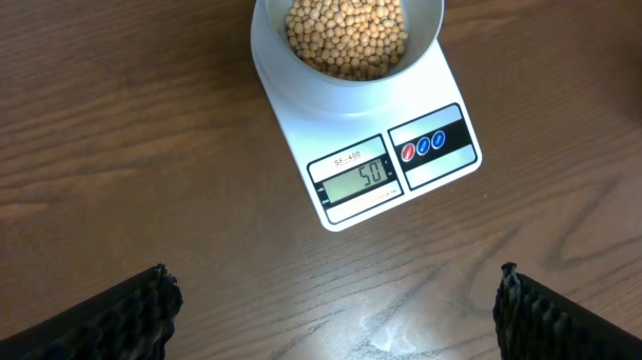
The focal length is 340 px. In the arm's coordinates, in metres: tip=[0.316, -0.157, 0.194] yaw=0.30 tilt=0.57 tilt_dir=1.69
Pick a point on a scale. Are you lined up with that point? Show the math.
Scale: pixel (381, 135)
Spot straight below the gripper: (311, 233)
Gap right in the picture ≈ 0.056 m
Gap up in the picture ≈ 0.082 m
Picture right, in the arm's axes = (cos(yaw), sin(yaw)) = (cos(0.30), sin(0.30)) = (0.955, 0.296)
Picture up, in the arm's axes = (-sin(yaw), cos(yaw)) = (-0.296, 0.955)
Move = gap right × picture right + gap up × picture up = 0.056 × (0.955, 0.296) + 0.082 × (-0.296, 0.955) = (0.029, 0.095) m
New position = tip + move = (0.316, -0.157) + (0.029, 0.095) = (0.345, -0.062) m
Length of the move = √(0.029² + 0.095²) = 0.099 m
Lined up (within 0.02 m)? 0.099 ≥ 0.02, so no
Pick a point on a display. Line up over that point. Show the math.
Display: pixel (366, 175)
Spot straight below the gripper: (311, 233)
Gap right in the picture ≈ 0.044 m
Gap up in the picture ≈ 0.049 m
Picture right, in the arm's axes = (cos(yaw), sin(yaw)) = (cos(0.30), sin(0.30)) = (0.955, 0.296)
Picture up, in the arm's axes = (-sin(yaw), cos(yaw)) = (-0.296, 0.955)
Move = gap right × picture right + gap up × picture up = 0.044 × (0.955, 0.296) + 0.049 × (-0.296, 0.955) = (0.028, 0.060) m
New position = tip + move = (0.316, -0.157) + (0.028, 0.060) = (0.344, -0.097) m
Length of the move = √(0.028² + 0.060²) = 0.066 m
Lined up already (within 0.02 m)? 0.066 ≥ 0.02, so no
